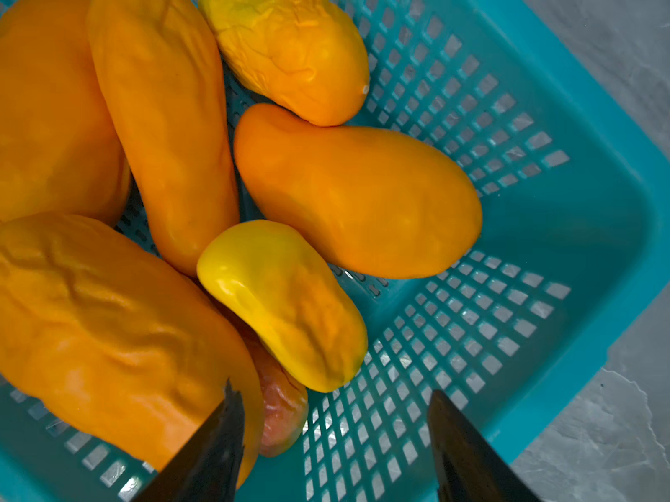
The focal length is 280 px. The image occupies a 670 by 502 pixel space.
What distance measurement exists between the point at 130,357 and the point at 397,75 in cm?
17.5

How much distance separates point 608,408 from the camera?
0.22 metres

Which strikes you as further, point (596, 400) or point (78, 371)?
point (596, 400)

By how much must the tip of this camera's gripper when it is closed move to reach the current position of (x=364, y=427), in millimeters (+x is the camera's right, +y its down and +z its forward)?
(15, 44, 65)

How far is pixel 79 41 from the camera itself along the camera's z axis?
15.5cm

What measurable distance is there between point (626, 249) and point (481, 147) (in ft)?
0.24

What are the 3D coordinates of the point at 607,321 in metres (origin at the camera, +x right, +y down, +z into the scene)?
(0.103, 0.025, 0.107)

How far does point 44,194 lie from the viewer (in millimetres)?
146

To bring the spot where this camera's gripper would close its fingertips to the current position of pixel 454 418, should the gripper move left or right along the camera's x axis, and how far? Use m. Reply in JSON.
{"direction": "right", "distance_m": 0.033}

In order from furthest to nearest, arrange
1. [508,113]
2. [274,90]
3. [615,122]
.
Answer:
1. [274,90]
2. [508,113]
3. [615,122]

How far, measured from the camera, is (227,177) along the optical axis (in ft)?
0.54

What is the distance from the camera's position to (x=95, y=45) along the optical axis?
134mm

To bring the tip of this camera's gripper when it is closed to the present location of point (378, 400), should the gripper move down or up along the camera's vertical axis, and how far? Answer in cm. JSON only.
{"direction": "down", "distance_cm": 3.1}

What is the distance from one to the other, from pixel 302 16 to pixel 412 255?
0.391 feet

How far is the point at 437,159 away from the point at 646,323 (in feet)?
0.72

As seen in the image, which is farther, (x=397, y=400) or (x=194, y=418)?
(x=397, y=400)

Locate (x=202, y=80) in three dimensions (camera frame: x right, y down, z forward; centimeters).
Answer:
(-6.9, -8.3, 14.5)

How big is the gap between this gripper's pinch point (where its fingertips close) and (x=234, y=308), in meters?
0.06

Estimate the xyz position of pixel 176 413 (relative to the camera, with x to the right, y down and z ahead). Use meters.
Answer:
(-0.062, 0.060, 0.113)

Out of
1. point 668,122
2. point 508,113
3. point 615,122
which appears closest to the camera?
point 615,122

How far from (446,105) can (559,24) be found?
0.473 feet

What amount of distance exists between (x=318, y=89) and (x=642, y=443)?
33.8cm

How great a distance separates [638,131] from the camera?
0.10 m

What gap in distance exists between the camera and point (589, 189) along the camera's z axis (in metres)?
0.12

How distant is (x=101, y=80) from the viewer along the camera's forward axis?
0.14 meters

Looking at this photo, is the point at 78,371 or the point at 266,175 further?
the point at 266,175

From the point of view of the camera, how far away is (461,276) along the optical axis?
0.17 metres
